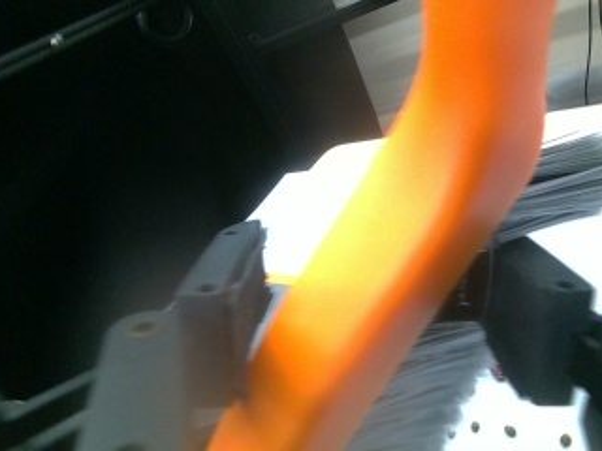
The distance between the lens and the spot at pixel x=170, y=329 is 69 mm.
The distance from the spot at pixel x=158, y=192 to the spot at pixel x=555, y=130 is 1108 mm.
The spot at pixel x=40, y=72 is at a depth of 1049 mm.
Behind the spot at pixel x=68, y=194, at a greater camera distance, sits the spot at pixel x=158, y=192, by 177 mm.
